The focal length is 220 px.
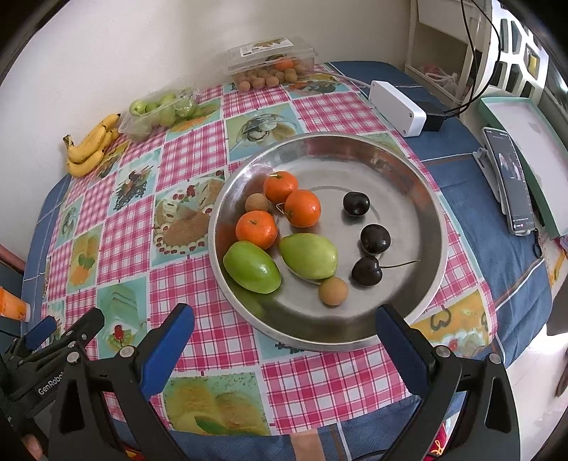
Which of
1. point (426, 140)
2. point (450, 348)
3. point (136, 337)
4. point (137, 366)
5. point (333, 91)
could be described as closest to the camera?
point (137, 366)

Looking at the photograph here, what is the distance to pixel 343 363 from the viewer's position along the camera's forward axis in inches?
6.58

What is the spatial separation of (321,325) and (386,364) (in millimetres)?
73

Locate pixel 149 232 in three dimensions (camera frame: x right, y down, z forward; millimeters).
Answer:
(-184, -15, 262)

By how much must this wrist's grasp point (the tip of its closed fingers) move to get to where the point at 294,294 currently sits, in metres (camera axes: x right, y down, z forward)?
(0.010, 0.012, 0.073)

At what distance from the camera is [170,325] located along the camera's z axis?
83 millimetres

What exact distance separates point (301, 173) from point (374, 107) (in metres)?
0.210

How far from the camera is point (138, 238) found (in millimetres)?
263

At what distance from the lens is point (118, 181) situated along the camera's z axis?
0.329 metres

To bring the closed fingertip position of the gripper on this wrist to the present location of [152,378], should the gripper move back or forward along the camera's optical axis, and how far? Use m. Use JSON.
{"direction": "back", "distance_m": 0.071}

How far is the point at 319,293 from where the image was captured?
18.8 centimetres

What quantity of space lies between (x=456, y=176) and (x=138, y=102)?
2.098ft

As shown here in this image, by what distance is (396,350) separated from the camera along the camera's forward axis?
0.257 feet

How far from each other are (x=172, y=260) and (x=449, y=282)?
1.036 feet

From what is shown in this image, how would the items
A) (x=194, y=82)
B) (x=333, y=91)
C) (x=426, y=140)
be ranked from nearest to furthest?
(x=426, y=140)
(x=333, y=91)
(x=194, y=82)

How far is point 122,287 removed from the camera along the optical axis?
0.234 m

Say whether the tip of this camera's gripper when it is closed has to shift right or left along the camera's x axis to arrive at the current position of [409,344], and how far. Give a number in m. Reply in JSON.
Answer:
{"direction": "right", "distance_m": 0.049}

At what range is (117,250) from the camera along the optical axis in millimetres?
261

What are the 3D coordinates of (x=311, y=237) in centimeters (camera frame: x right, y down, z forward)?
(2.4, -0.5, 18.3)

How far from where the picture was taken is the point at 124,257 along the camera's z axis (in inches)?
9.98

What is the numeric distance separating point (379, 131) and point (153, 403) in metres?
0.475

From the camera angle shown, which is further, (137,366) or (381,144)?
(381,144)

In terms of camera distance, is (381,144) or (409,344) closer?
(409,344)

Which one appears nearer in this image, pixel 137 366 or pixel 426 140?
pixel 137 366

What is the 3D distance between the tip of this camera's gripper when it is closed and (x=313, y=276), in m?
0.057

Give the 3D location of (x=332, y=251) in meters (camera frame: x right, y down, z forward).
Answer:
(0.042, 0.007, 0.178)

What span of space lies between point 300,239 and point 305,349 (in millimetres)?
90
